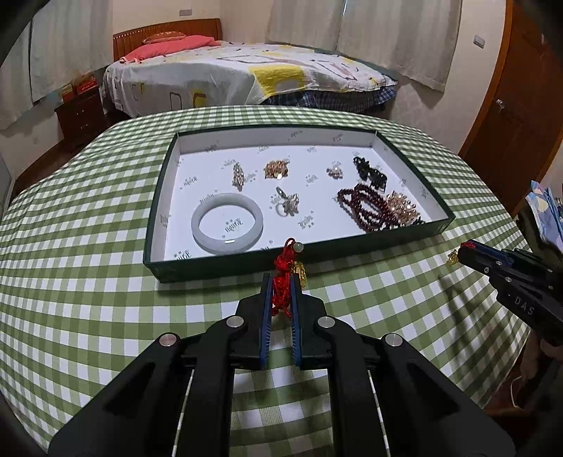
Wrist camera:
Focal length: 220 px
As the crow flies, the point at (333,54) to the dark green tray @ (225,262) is 1970 mm.
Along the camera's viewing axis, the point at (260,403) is 112 mm out.
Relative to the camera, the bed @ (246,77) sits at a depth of 455 mm.
